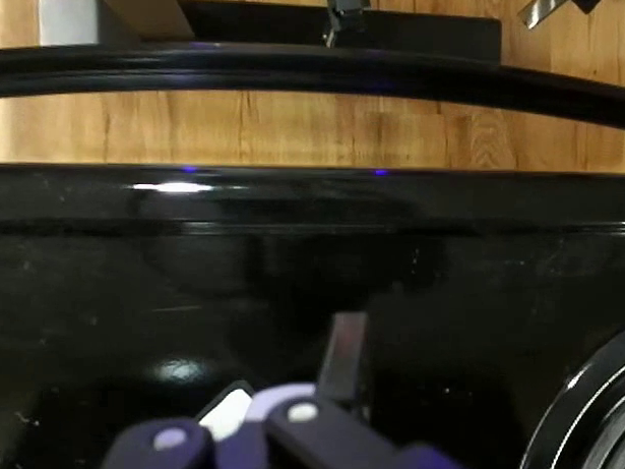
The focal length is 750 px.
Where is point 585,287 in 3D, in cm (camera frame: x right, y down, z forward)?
(12.7, 2.4, 33.3)

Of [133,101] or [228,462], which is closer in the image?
[228,462]

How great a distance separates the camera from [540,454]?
0.33 m

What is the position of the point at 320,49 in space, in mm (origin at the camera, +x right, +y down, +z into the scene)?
(5, -95, 394)

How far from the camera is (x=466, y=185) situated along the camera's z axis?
325 mm

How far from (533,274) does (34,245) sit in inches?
8.30

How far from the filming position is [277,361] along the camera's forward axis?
0.33 metres

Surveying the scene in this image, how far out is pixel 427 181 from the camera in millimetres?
325

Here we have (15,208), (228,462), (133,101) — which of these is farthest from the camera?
(133,101)

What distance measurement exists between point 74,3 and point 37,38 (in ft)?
0.37

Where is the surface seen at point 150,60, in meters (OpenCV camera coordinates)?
(-0.078, -0.085, 0.392)

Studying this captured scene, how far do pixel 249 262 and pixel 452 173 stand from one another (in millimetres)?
95

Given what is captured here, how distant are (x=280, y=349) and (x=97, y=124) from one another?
0.97 m

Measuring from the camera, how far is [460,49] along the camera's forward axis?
115.6cm

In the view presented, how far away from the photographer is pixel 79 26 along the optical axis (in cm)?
112.7

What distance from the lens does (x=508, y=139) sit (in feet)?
4.06

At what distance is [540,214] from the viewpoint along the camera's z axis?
0.33 m

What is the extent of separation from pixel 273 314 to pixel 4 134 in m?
1.00

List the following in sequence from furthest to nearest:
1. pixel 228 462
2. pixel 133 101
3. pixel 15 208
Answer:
pixel 133 101
pixel 15 208
pixel 228 462

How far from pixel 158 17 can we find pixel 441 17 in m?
0.43

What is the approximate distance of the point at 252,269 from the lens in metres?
0.33

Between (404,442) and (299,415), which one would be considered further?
(404,442)

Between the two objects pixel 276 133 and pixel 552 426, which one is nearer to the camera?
pixel 552 426
